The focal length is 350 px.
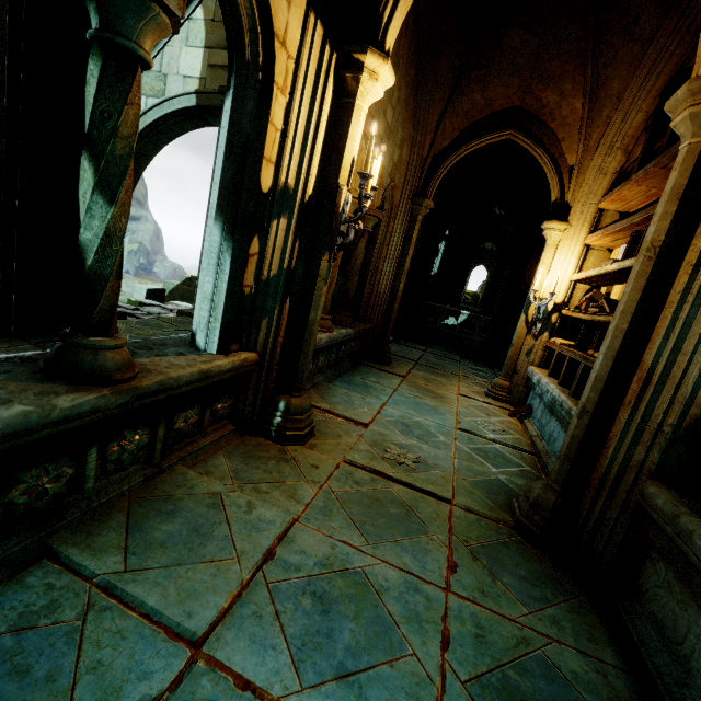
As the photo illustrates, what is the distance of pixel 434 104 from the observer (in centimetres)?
578

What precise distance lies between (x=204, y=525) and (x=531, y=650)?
6.15 ft

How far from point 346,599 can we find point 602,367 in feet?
7.49

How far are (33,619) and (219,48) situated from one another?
30.8 feet

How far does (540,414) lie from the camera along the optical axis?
516 cm

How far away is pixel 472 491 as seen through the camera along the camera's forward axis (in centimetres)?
314

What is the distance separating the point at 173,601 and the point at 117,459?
89 cm

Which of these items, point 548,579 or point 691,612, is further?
point 548,579

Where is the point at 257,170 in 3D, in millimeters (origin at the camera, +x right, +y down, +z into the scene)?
(-645, -1255, 2441)

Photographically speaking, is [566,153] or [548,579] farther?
[566,153]

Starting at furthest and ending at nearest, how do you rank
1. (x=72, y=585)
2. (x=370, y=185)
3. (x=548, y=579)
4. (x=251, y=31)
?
1. (x=370, y=185)
2. (x=548, y=579)
3. (x=251, y=31)
4. (x=72, y=585)

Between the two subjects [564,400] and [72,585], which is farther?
[564,400]

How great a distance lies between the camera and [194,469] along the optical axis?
2.56 m

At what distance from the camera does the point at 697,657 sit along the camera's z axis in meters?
1.69

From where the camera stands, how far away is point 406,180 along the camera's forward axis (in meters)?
6.30

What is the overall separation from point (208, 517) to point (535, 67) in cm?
744

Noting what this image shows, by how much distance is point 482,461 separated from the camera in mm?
3859

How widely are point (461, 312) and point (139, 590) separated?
19.4 metres

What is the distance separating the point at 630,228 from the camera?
13.5 ft

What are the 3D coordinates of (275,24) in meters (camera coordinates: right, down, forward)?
(-0.48, -2.07, 2.23)

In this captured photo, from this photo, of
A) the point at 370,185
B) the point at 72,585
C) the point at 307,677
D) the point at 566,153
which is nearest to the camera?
the point at 307,677

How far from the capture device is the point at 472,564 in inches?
90.6

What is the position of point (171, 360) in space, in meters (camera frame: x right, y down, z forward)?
(-1.19, 0.07, 2.33)
